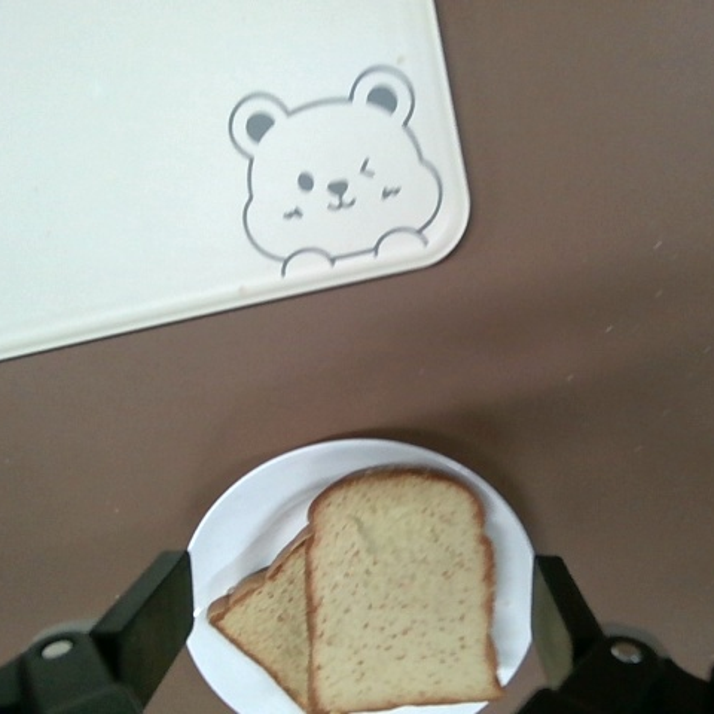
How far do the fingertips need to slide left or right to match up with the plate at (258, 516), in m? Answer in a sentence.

To line the gripper up with the plate at (258, 516), it needs to move 0.078 metres to the left.

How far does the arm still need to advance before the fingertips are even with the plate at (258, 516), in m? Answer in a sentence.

To be level with the plate at (258, 516), the gripper must still advance 0.185 metres.

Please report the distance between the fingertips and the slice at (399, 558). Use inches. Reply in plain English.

Straight-line range from the fingertips to the slice at (399, 558): 6.7 inches.

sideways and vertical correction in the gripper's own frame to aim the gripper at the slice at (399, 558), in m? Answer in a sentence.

The gripper should go 0.009 metres to the right and 0.072 metres down.

